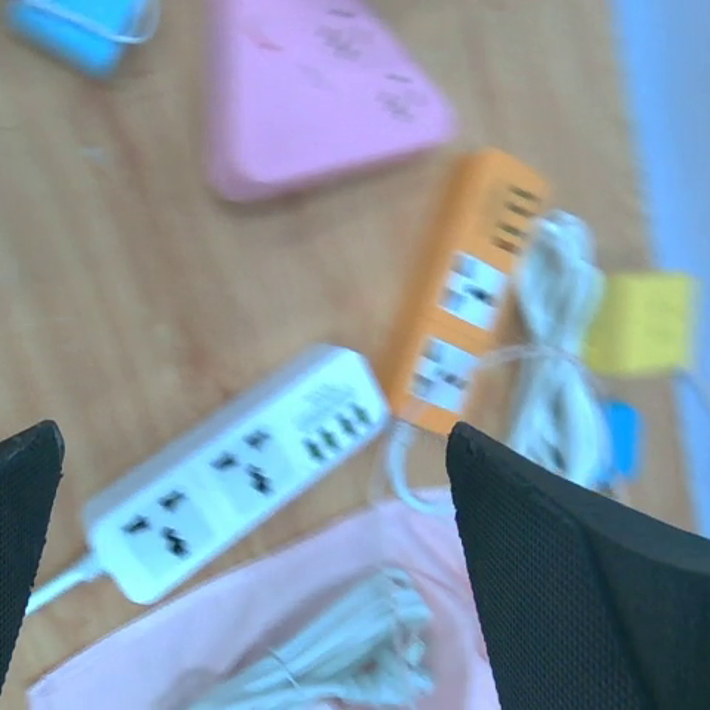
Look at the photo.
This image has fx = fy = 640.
For a grab at the centre of this view, which way should the robot correct to get the teal charger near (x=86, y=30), left or right? Left
If the teal charger were pushed a little toward the right edge of the frame, would it get farther from the centre? No
Which of the socket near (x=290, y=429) or the teal charger has the larger y coordinate if y increases downward in the image? The socket
